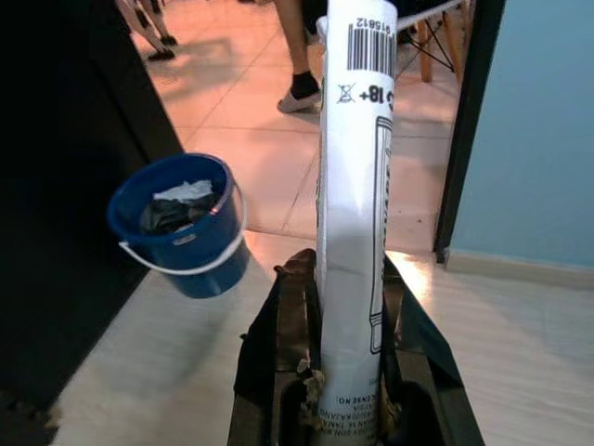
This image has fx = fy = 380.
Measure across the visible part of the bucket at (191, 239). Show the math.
Physical size ≈ 36.4 cm
Edge pixels: (152, 164), (219, 293)
Apparent size = √((219 - 152)² + (293 - 164)²) = 145 px
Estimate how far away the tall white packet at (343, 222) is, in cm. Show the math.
Physical size ≈ 1.2 cm
Edge pixels: (319, 222), (385, 223)
Apparent size = √((385 - 319)² + (223 - 222)²) = 66 px
Depth = focal length · physical size / apparent size = 380 · 1.2 / 66 = 6.9 cm
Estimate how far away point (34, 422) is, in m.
0.771
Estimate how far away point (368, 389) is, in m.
0.070
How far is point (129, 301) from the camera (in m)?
1.007
